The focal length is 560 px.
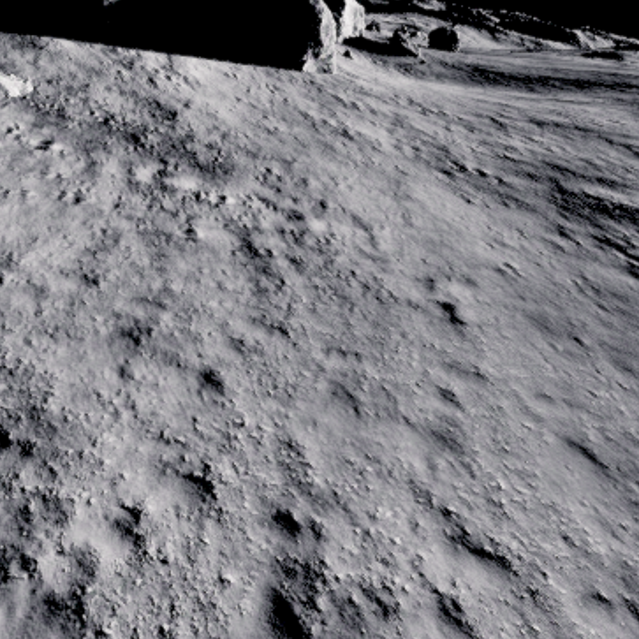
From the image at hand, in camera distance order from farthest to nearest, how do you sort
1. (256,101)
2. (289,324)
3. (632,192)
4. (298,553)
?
(256,101) > (632,192) > (289,324) > (298,553)

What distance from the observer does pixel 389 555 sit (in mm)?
7791

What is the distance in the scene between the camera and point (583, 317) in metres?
13.9

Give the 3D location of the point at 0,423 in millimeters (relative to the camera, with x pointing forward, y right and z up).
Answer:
(8598, -4526, -1404)

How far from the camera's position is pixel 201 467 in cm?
856

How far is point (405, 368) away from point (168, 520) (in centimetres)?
530

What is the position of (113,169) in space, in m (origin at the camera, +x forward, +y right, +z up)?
(17.23, -6.32, 4.69)

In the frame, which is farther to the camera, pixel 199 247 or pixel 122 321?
pixel 199 247

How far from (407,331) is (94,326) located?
20.7 ft

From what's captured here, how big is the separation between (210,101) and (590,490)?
22.7 m

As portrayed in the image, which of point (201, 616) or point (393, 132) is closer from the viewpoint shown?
point (201, 616)

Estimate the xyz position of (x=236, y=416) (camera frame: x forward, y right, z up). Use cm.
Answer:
(954, -131, -150)

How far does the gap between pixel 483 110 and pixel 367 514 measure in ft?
113

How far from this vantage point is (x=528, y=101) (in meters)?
48.9

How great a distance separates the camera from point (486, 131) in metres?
30.5

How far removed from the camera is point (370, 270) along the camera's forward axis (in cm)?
1471

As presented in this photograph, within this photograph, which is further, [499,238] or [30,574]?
[499,238]

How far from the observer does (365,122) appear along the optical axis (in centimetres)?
2772

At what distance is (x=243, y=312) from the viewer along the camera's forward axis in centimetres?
1211

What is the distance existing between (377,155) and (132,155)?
10.1 m

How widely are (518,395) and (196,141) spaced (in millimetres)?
15341

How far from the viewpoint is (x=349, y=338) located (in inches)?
469

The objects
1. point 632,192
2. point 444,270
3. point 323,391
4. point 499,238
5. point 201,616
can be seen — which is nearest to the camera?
point 201,616
